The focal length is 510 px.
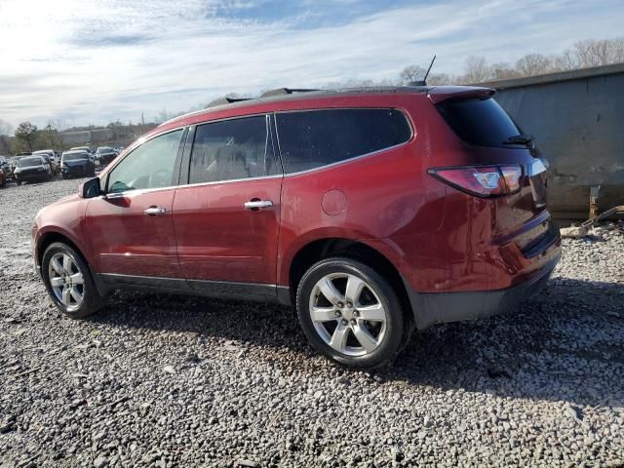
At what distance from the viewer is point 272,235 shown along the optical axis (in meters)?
3.62

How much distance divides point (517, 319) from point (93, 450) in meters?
3.13

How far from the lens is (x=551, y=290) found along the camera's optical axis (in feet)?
15.4

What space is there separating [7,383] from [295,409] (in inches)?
89.5

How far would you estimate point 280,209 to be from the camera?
3.54m

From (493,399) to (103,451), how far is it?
2.27m

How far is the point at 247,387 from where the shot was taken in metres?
3.45

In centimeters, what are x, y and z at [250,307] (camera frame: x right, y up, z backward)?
(-58, -69, -485)

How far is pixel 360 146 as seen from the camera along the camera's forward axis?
10.9 ft

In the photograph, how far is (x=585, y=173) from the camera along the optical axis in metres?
6.64

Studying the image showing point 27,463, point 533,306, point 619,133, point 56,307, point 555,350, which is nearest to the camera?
point 27,463

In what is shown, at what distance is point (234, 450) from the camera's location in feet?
9.17

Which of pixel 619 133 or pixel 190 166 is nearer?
pixel 190 166

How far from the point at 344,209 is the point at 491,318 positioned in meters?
1.72

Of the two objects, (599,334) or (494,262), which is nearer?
(494,262)

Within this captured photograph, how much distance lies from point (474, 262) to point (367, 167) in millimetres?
869

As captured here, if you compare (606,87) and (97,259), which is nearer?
(97,259)

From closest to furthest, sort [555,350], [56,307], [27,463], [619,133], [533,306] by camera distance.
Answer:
[27,463], [555,350], [533,306], [56,307], [619,133]

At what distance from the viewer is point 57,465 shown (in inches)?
111

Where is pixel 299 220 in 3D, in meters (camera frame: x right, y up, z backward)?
(-0.08, 0.09, -3.45)

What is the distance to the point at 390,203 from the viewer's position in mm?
3113

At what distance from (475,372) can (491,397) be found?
0.95 feet

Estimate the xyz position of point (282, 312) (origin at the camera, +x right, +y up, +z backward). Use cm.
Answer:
(-27, -71, -468)
